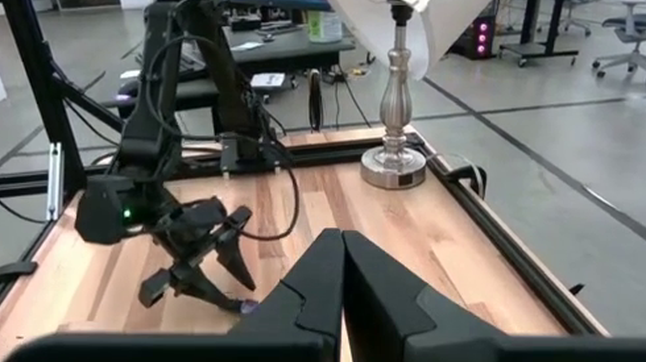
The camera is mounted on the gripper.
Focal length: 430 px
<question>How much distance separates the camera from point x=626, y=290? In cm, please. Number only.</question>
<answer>190.0</answer>
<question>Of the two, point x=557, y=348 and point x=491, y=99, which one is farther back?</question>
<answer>point x=491, y=99</answer>
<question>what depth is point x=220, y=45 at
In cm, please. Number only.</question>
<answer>68.7</answer>
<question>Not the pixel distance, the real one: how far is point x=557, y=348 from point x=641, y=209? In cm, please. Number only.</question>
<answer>295.1</answer>
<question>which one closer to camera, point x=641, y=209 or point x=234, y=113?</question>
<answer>point x=234, y=113</answer>
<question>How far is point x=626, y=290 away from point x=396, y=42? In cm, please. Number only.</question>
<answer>179.3</answer>
